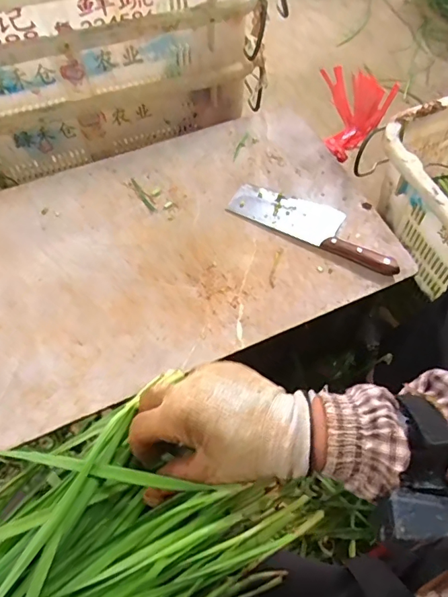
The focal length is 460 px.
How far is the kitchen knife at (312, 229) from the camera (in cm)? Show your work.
Opposite edges: (232, 198), (400, 268)
Real span across the view ≈ 28.7 cm
Span in pixels = sqrt((400 - 232)^2 + (268 - 198)^2) = 182 px
Distance from the camera = focal length * real span / span in pixels = 460 * 28.7 / 182 = 72.5 cm
